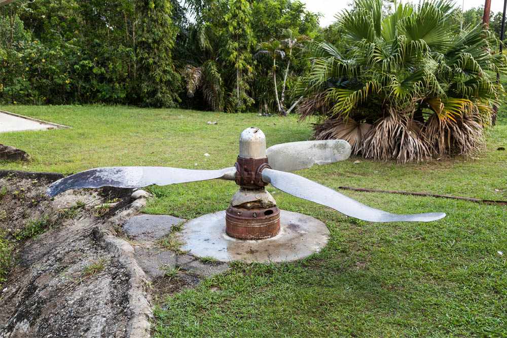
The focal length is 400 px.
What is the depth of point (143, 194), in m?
5.434
